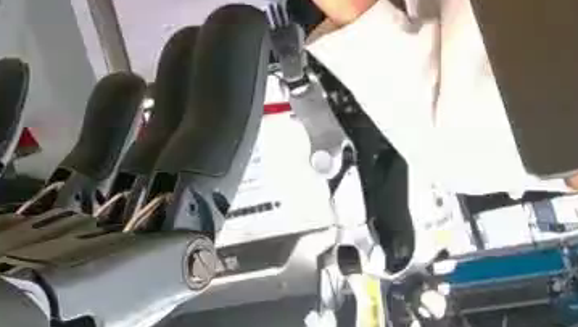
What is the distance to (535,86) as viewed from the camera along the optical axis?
27.8 centimetres

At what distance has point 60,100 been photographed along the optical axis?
4.597 ft

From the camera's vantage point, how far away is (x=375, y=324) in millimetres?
2208

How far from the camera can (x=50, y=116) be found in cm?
139.7

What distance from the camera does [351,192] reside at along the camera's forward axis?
2.006m

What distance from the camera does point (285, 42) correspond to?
6.911 ft

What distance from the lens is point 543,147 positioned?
274mm

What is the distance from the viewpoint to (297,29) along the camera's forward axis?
2.133 metres

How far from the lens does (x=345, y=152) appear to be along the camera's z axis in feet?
6.469
